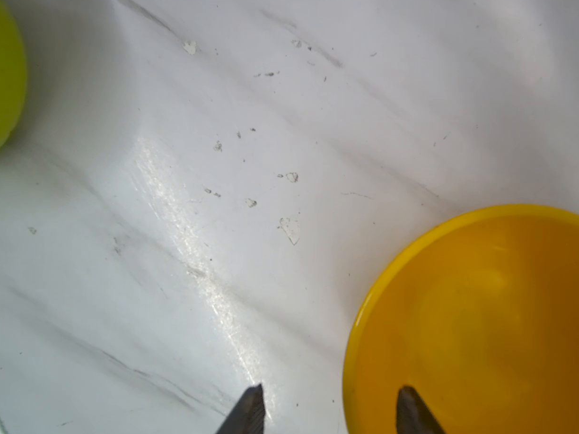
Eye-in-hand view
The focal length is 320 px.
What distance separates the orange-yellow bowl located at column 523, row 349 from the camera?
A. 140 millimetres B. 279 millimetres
A

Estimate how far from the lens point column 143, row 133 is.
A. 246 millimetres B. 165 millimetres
B

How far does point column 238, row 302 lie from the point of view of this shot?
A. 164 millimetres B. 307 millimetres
A

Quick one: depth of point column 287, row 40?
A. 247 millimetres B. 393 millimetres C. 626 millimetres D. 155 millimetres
D

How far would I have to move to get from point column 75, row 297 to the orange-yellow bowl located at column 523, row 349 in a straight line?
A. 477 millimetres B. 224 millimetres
B

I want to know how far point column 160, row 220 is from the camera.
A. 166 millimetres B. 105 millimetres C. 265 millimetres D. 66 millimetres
A

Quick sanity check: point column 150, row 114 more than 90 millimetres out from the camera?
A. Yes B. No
A

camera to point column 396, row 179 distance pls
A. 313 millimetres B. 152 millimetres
B

